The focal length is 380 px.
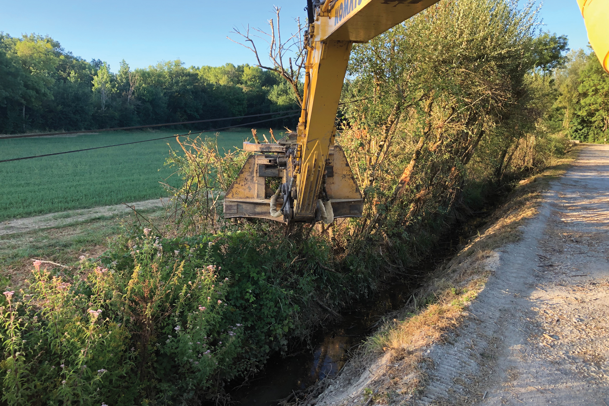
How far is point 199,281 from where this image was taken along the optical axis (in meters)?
5.07

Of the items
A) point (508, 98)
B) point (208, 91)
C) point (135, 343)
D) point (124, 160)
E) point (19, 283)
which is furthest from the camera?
point (208, 91)

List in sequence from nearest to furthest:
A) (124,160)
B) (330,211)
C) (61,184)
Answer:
1. (330,211)
2. (61,184)
3. (124,160)

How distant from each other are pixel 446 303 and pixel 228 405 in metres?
3.67

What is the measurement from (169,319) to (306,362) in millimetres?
2498

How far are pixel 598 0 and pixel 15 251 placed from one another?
1051 cm

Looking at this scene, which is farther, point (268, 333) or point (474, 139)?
point (474, 139)

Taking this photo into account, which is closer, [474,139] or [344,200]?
[344,200]

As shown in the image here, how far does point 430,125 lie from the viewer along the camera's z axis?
1047 centimetres

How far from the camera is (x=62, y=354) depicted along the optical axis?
376 cm

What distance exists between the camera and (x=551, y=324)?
547 cm

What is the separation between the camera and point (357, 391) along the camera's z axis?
446 centimetres

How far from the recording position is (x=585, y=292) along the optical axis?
647 centimetres

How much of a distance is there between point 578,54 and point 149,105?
2022 inches

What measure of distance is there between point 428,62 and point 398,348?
7.19m

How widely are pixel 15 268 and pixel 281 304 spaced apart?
18.2 ft

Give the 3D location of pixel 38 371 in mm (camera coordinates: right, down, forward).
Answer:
(-2485, 1576, 3584)

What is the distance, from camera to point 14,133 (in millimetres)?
33250

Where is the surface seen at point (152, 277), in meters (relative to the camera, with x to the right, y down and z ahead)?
(-1.90, 0.93, 4.80)

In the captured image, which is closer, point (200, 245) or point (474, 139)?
point (200, 245)

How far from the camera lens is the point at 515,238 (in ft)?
29.9

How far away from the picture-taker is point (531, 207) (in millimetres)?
12164

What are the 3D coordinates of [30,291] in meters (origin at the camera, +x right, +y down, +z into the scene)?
(-4.20, 1.36, 5.89)
